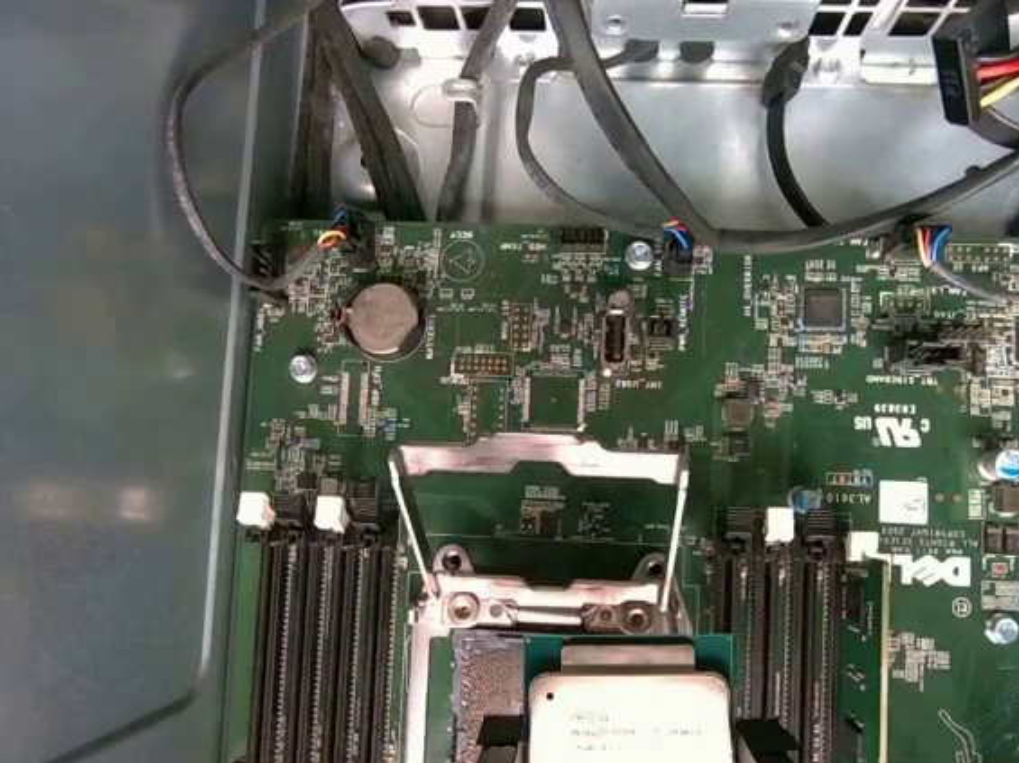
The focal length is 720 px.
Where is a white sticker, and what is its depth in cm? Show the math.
Pixel: (904, 500)
Endpoints: (879, 502), (927, 502)
Span in the image = 927 - 879 = 48 px
True span: about 1.3 cm
Distance from the camera = focal length * true span / span in the image = 720 * 1.3 / 48 = 19.5 cm
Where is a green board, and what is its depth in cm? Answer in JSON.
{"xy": [754, 370], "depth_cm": 19.8}
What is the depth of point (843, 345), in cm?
19.7
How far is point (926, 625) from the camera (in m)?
0.190
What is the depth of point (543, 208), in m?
0.219
